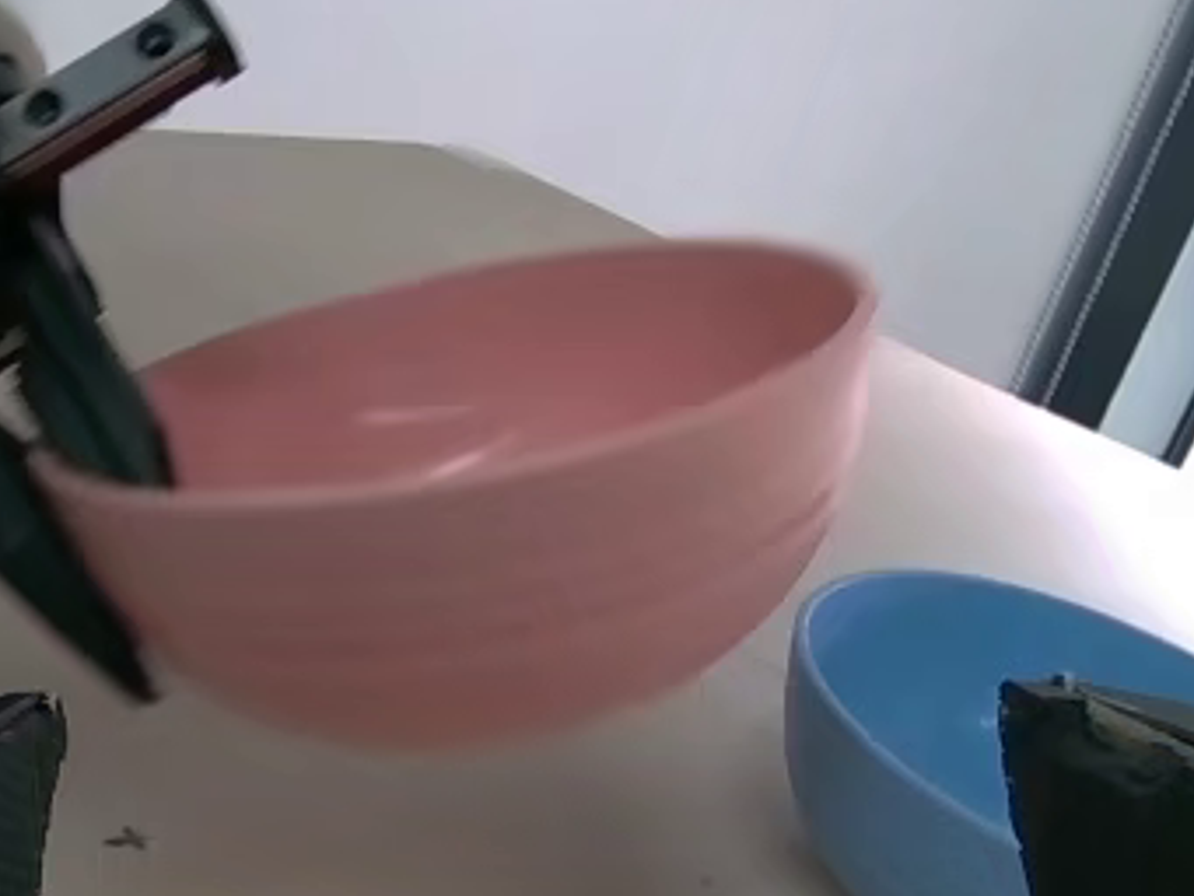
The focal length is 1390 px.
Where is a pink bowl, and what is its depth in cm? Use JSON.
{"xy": [484, 502], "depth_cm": 16.9}
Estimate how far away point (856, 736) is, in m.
0.260
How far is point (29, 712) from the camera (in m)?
0.096
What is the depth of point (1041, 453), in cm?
62.6
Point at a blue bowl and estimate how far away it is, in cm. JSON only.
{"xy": [905, 659], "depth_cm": 33.2}
